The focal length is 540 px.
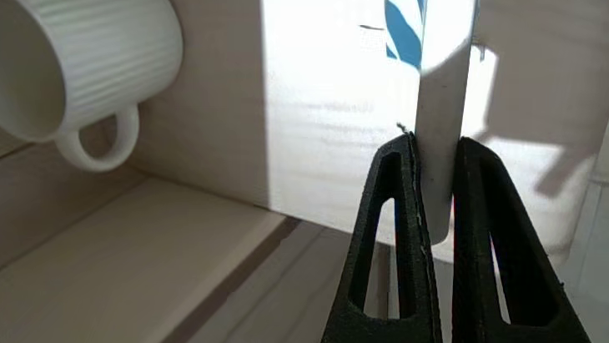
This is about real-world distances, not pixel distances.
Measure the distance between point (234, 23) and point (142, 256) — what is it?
0.548 ft

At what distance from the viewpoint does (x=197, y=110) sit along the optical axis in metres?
0.406

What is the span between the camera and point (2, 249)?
0.397 m

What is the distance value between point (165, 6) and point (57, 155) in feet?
0.479

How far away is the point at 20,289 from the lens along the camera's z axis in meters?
0.371

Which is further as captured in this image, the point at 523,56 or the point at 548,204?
the point at 548,204

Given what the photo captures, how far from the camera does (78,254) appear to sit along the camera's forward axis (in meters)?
0.395

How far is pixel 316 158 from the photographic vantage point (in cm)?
37.3

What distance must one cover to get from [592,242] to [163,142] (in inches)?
38.03

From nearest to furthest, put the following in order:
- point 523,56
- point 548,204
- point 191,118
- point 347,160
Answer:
point 523,56
point 548,204
point 347,160
point 191,118

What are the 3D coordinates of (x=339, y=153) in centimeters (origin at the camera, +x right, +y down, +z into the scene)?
(2.4, -1.2, 36.2)

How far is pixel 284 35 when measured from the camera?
1.129 ft

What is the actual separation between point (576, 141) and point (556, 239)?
0.214 feet

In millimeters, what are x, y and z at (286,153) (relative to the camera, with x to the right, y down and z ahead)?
(-10, -12, 383)

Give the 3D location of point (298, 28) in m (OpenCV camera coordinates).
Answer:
(-0.002, -0.087, 0.337)

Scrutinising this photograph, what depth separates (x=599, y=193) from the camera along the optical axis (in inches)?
40.22

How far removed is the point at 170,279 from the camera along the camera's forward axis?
36.7 centimetres

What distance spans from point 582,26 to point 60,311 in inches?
13.26

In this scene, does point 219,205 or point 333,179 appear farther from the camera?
point 219,205

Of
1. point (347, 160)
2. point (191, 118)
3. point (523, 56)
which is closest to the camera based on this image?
point (523, 56)

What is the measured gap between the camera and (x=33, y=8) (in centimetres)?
29.6

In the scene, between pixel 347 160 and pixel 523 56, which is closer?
pixel 523 56

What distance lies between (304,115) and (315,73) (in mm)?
31
